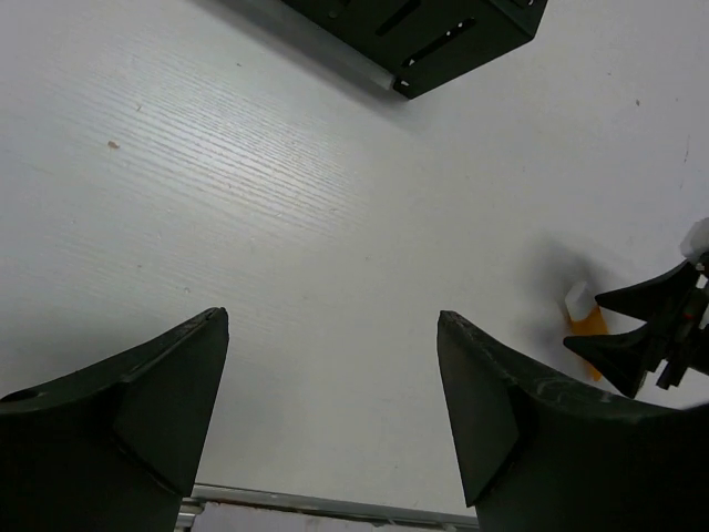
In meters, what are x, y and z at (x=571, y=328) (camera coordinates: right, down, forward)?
(0.244, 0.063, 0.469)

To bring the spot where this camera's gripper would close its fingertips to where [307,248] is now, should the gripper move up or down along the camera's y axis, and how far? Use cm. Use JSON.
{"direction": "up", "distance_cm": 3.3}

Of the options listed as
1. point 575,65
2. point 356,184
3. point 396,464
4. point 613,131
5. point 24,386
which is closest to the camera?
point 24,386

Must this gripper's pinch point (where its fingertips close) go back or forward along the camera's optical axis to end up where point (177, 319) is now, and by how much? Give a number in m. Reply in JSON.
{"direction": "forward", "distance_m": 0.154}

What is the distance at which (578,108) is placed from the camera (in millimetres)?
446

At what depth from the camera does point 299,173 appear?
0.33 metres

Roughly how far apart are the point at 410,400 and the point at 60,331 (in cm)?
27.7

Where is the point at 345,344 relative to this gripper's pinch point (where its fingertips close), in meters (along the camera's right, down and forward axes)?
(0.005, 0.044, 0.209)

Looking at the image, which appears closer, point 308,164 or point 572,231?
point 308,164

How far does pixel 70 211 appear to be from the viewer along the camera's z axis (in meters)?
0.27

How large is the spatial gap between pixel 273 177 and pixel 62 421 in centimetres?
27.3

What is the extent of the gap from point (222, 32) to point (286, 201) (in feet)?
0.40

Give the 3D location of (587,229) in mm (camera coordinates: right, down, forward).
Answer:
(261, -44, 467)

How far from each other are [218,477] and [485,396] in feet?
0.95

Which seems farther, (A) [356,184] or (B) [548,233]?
(B) [548,233]

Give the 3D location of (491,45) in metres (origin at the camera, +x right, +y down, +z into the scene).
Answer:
(0.090, -0.138, 0.266)

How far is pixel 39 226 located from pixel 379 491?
0.34 m

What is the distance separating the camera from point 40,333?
0.27m

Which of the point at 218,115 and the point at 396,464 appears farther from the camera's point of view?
the point at 396,464

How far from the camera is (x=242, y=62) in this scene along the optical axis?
306mm

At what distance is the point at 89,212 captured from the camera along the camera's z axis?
0.28 meters

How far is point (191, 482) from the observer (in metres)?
0.12

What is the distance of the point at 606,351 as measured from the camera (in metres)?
0.41

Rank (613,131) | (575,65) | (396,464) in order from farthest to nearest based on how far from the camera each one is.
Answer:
(613,131) > (575,65) > (396,464)

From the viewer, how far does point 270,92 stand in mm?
316

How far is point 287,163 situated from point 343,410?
8.07 inches

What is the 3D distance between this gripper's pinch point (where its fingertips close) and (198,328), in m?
0.04
